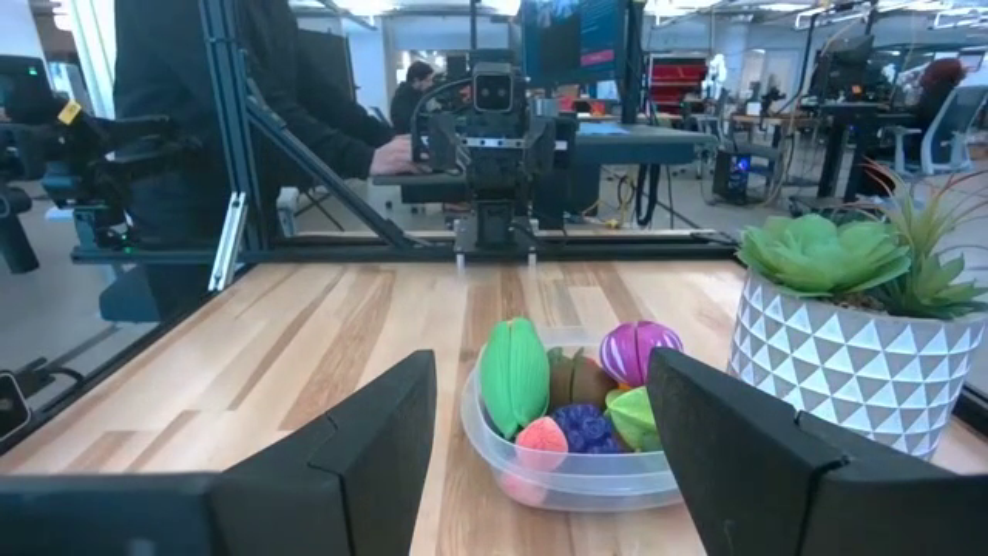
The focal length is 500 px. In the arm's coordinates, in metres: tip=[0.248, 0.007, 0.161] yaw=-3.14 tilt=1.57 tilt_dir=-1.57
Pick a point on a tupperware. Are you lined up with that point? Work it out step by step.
Tupperware: at (575, 467)
Spot straight below the gripper: below the picture
Error right in the picture ~ 0.040 m
Error up in the picture ~ 0.131 m
Picture right, in the arm's axes = (cos(yaw), sin(yaw)) = (cos(-3.14), sin(-3.14)) = (-1.000, -0.002)
Picture up, in the arm's axes = (-sin(yaw), cos(yaw)) = (0.002, -1.000)
Move = error right * picture right + error up * picture up = 0.040 * (-1.000, -0.002) + 0.131 * (0.002, -1.000) = (-0.040, -0.131) m
New position = tip + move = (0.248, 0.007) + (-0.040, -0.131) = (0.208, -0.124) m
Distance to move = sqrt((-0.040)**2 + (-0.131)**2) = 0.137 m
Lined up (within 0.02 m)? 0.137 >= 0.02, so no
